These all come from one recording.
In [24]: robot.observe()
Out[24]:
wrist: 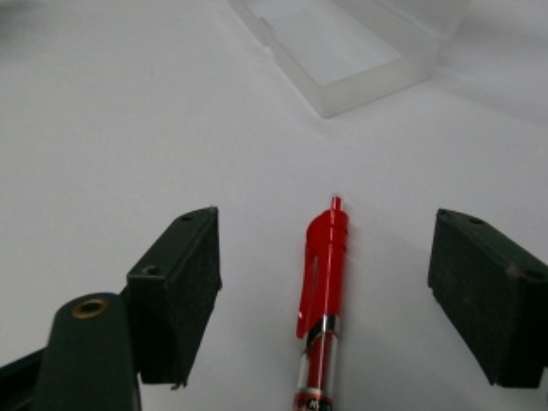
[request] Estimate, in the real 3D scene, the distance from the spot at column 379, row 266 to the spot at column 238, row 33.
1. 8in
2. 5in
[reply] 1
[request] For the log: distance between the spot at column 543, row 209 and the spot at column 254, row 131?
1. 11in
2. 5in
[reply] 2
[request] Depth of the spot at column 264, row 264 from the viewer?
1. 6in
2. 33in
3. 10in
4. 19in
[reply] 1
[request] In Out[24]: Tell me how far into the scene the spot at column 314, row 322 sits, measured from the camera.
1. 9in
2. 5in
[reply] 2
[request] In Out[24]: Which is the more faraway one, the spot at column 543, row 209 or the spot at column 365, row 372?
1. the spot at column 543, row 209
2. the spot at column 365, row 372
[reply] 1
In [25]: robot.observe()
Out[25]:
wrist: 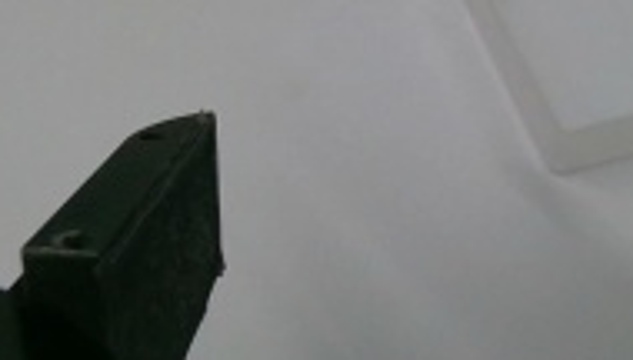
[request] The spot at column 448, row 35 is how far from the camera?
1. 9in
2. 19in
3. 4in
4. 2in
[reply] 1
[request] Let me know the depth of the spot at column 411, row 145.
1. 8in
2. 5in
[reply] 1
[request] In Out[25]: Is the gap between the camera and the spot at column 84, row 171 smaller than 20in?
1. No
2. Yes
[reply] 2
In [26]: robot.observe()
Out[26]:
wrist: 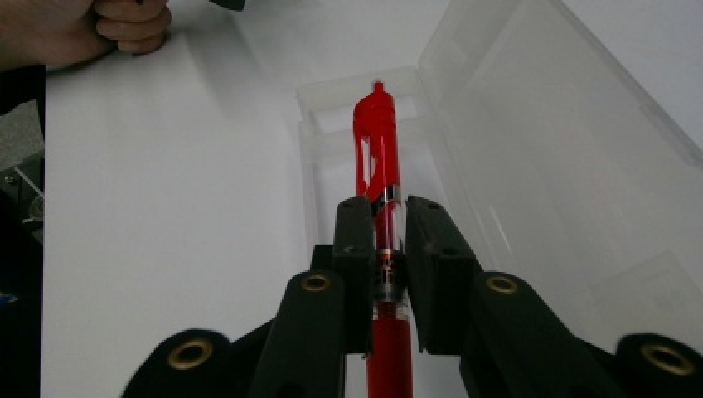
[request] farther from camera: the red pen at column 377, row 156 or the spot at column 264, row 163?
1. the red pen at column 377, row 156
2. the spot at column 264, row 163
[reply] 2
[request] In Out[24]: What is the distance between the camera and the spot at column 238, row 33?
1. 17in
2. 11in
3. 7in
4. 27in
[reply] 2
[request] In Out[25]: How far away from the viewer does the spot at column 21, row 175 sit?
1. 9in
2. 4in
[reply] 1
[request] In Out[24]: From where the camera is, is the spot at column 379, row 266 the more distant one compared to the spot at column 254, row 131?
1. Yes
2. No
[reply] 2
